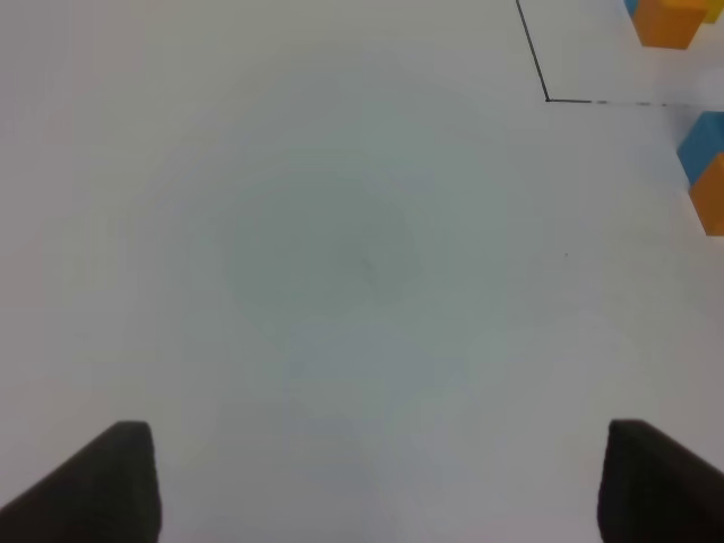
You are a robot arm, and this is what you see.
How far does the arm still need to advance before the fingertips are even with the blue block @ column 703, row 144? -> Along the tool axis, the blue block @ column 703, row 144 sits beyond the tool tip by 36.8 cm.
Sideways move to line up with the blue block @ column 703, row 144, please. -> The left-right offset of the blue block @ column 703, row 144 with respect to the end effector is 22.8 cm to the right.
